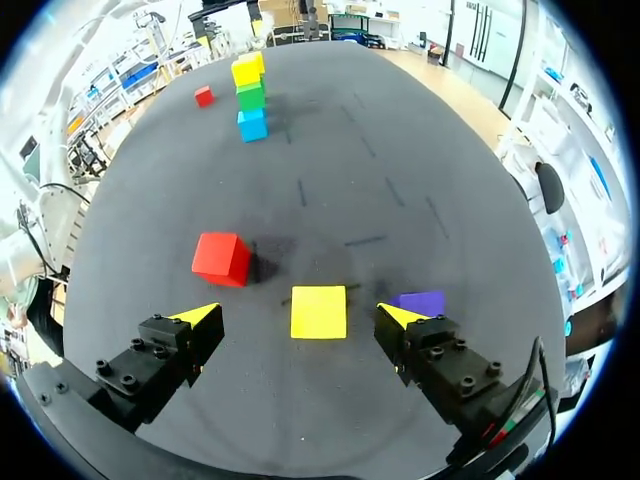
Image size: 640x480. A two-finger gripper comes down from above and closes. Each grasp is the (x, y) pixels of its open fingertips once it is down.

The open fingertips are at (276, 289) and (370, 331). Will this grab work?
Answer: Yes

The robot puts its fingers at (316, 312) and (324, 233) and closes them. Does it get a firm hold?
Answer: No

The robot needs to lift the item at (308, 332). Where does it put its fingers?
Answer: [[281, 315], [359, 315]]

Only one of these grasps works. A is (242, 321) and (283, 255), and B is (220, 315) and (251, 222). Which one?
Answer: B

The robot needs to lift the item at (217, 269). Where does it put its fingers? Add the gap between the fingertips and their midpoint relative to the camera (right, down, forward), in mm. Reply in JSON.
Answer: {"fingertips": [[195, 295], [262, 232]], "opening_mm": 74, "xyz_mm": [-60, 24, 152]}

